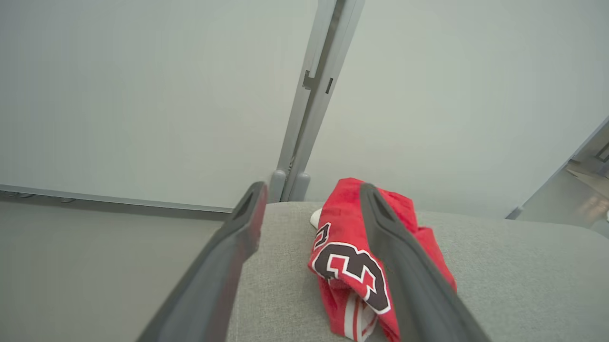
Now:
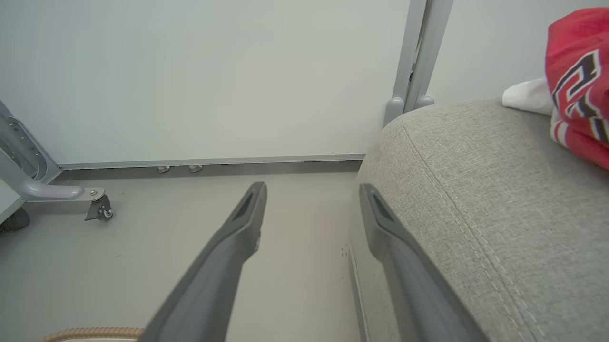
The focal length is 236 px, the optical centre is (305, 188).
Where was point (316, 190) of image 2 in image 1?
[202, 237]
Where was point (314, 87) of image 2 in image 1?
[207, 148]
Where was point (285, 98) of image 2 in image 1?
[177, 152]
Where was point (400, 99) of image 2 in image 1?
[283, 172]
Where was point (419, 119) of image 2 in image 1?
hidden
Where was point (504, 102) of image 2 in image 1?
[311, 221]
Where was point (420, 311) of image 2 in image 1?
on the gripper
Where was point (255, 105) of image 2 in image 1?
[146, 152]
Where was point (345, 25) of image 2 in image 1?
[237, 107]
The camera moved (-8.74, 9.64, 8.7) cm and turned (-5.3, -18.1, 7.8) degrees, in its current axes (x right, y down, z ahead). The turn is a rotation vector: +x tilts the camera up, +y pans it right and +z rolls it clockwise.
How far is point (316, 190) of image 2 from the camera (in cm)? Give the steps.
In image 1: (202, 237)
Lens distortion: small
With the camera's turn undone = (202, 237) rotated by (5.3, 18.1, -7.8) degrees = (288, 219)
Shift in y = 219 - 190 = 29 px
Pixels from centre = 219 - 188 = 31 px
Depth = (focal length * move down - pixels from centre * move ahead) / shift = (236 * 9.64 - 31 * 8.7) / 29 = (2275.04 - 269.7) / 29 = 2005.34 / 29 = 69.1 cm
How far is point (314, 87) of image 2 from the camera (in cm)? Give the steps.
In image 1: (207, 148)
Lens distortion: small
With the camera's turn undone = (207, 148) rotated by (5.3, 18.1, -7.8) degrees = (280, 137)
Shift in y = 137 - 87 = 50 px
Pixels from centre = 137 - 188 = -51 px
Depth = (focal length * move down - pixels from centre * move ahead) / shift = (236 * 9.64 - (-51) * 8.7) / 50 = (2275.04 - (-443.7)) / 50 = 2718.74 / 50 = 54.4 cm
